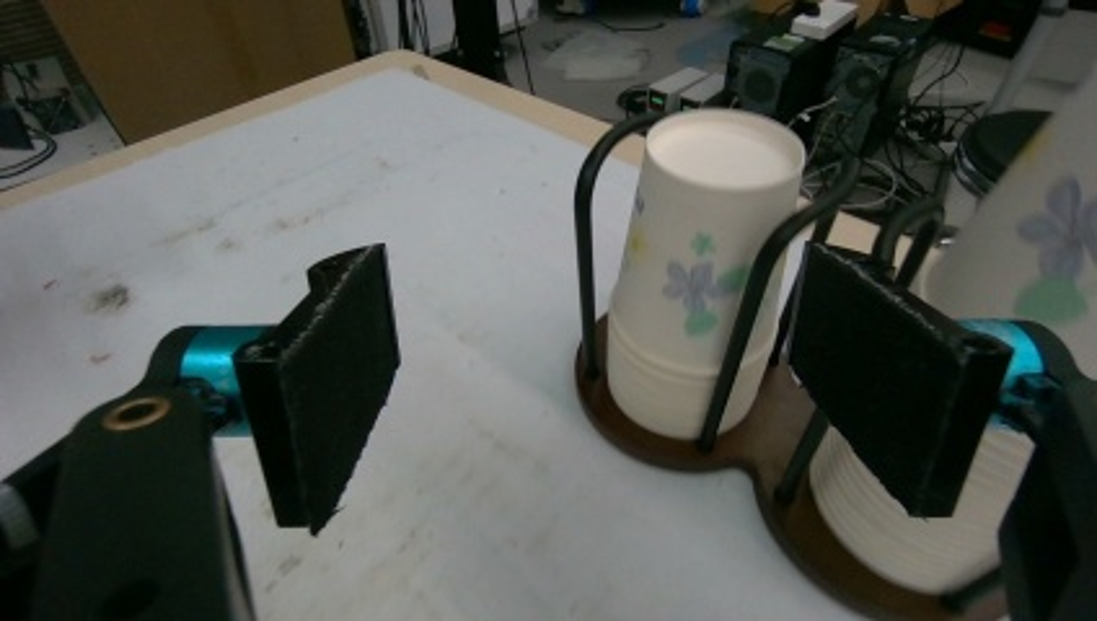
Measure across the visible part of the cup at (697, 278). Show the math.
Physical size: about 13.7 cm
Edge pixels: (663, 432), (735, 112)
Apparent size = sqrt((735 - 663)^2 + (432 - 112)^2) = 328 px
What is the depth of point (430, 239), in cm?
38.5
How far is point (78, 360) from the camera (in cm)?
31.6
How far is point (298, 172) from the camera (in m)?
0.458
